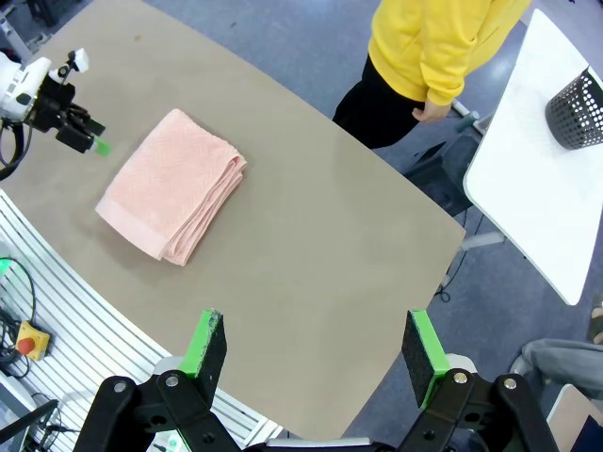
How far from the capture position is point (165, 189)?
59.3 cm

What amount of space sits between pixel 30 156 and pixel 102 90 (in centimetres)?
23.3

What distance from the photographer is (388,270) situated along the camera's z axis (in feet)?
2.326

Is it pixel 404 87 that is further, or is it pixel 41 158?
pixel 404 87

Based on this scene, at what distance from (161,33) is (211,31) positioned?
1.149m

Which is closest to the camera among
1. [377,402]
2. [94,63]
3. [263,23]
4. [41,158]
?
[41,158]

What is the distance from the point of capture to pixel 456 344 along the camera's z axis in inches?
65.47

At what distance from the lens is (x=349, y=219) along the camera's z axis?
710 mm

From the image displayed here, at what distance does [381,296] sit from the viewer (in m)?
0.698

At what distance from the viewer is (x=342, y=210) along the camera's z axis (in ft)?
2.329

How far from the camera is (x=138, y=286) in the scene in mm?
615

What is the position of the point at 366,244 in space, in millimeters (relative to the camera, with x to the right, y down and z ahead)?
(135, 24, 708)

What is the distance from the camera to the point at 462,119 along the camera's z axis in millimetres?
1850

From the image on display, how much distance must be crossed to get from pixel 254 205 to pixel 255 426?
53.4 centimetres

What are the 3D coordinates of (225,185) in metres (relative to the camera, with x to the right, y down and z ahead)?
(-0.146, -0.089, 0.631)

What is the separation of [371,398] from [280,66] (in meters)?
1.792

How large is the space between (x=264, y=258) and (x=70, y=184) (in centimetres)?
45.9

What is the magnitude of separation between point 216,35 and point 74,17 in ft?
3.650

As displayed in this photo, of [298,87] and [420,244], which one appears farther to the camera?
[298,87]

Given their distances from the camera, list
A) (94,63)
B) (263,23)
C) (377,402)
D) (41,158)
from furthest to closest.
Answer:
(263,23) → (377,402) → (94,63) → (41,158)

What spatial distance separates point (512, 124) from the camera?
2.811 feet

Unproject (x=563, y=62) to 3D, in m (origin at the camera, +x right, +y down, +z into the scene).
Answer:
(1.095, -0.714, 0.992)
